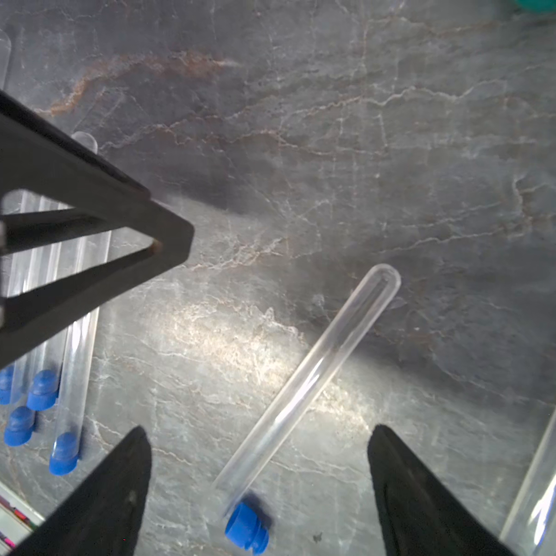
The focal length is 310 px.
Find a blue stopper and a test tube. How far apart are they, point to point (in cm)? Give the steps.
Blue stopper: pixel (247, 533), depth ≈ 15.7 cm
Test tube: pixel (371, 298), depth ≈ 13.9 cm
Offset across the image ≈ 12.5 cm
Depth offset = 15.7 - 13.9 = 1.8 cm
Total distance = sqrt(offset across the image^2 + depth offset^2) = sqrt(12.5^2 + 1.8^2) = 12.6 cm
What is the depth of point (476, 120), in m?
0.121
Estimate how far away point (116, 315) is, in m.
0.185
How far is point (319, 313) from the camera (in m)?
0.147
